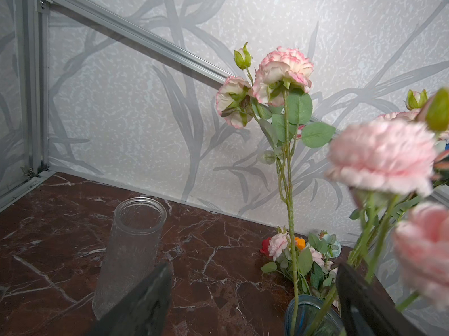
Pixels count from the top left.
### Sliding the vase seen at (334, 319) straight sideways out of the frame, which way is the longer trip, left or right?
Left.

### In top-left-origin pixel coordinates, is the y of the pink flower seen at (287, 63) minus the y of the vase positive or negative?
Negative.

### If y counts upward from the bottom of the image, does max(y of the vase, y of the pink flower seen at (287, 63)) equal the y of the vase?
No.

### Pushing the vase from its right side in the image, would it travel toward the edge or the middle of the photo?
The middle.

